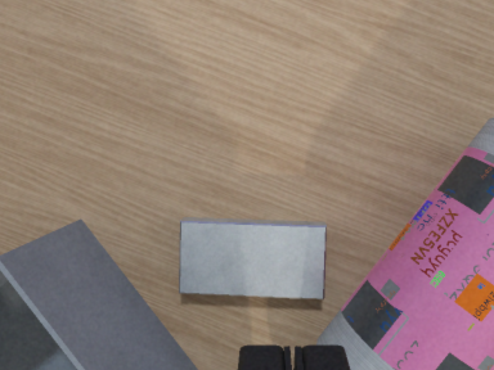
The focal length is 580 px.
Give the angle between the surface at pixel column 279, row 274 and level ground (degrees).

0

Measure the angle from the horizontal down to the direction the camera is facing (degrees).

84

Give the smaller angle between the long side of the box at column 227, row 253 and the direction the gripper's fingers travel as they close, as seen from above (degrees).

2

